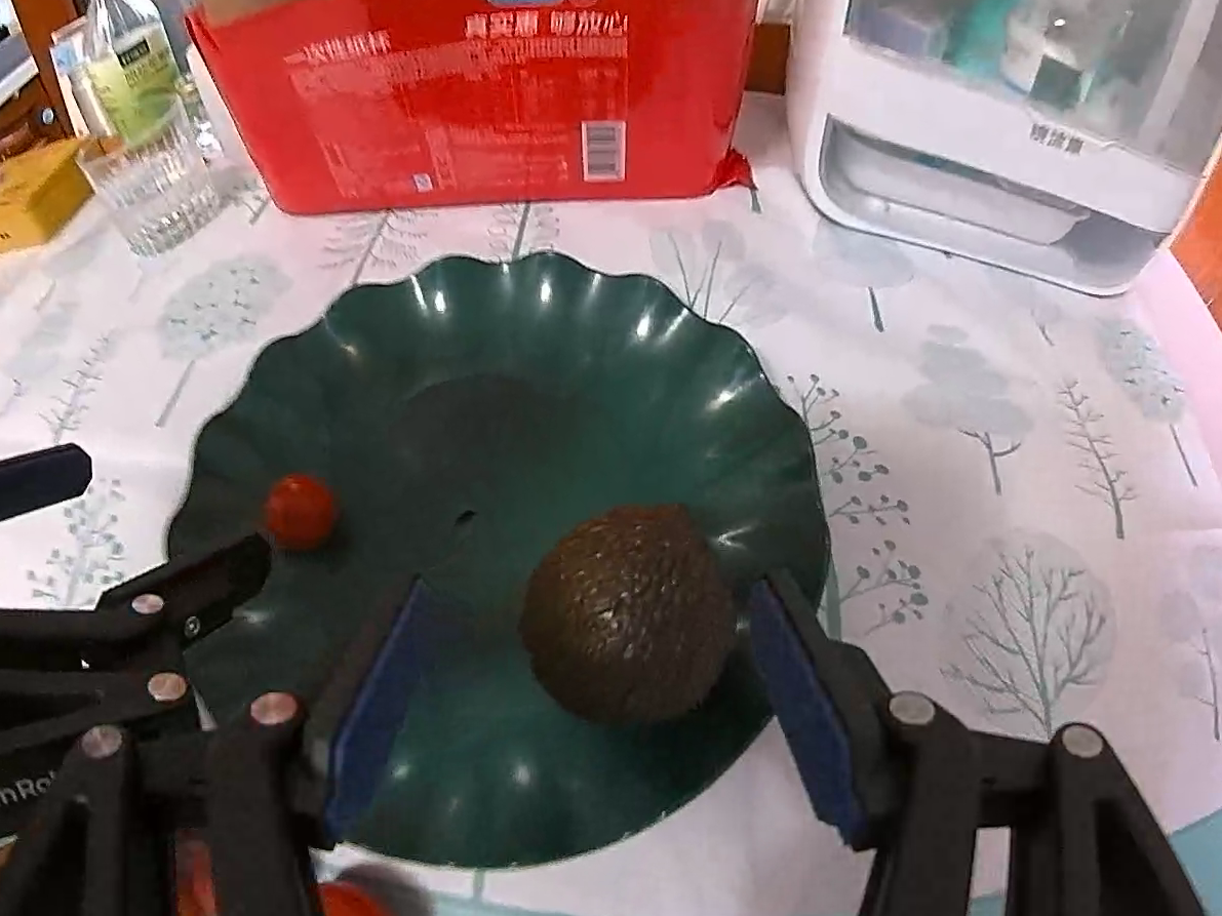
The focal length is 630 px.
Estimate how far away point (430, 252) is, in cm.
31.9
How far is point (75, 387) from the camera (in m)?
0.275
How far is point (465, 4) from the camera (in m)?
0.228
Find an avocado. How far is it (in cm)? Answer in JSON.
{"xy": [630, 613], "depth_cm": 15.2}
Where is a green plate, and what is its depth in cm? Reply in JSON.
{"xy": [476, 410], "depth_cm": 25.1}
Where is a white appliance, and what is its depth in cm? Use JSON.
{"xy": [1029, 31], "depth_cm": 20.2}
